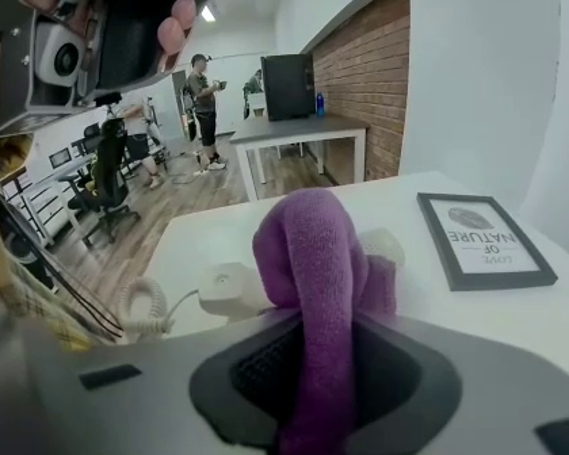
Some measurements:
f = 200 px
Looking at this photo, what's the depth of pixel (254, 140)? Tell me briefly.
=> From the viewpoint of this photo, pixel (254, 140) is 109.9 cm away.
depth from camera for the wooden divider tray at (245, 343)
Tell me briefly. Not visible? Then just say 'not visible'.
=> not visible
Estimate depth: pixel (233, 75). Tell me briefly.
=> The camera is separated from pixel (233, 75) by 419.6 cm.
